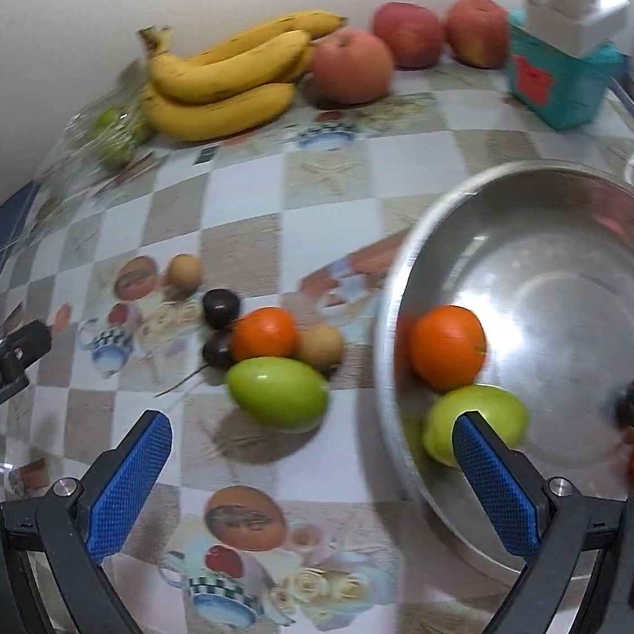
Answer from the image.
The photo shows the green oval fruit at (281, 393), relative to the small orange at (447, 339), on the left.
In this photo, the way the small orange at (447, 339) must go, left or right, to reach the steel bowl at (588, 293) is right.
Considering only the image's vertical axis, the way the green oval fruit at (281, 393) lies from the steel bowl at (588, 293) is down.
